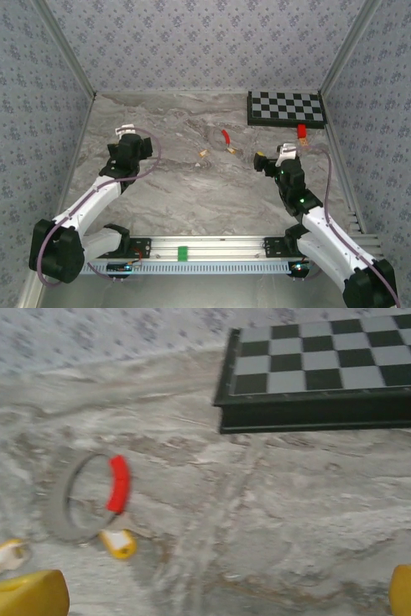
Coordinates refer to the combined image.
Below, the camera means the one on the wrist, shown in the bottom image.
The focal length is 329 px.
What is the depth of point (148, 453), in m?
0.379
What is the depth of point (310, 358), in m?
0.390
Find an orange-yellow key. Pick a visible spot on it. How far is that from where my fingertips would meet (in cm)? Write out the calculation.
Where the fingertips would meet: at (228, 584), depth ≈ 9.3 cm
Orange-yellow key: at (121, 545), depth ≈ 29.5 cm
Forward = object depth - fingertip depth = 29.5 - 9.3 = 20.2 cm
Right of the fingertips ≈ -9.5 cm
Down from the fingertips ≈ 4.1 cm
Distance = sqrt(forward^2 + right^2 + down^2) = sqrt(20.2^2 + (-9.5)^2 + 4.1^2) = 22.7 cm
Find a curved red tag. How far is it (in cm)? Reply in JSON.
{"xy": [119, 483], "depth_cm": 34.1}
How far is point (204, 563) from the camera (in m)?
0.274
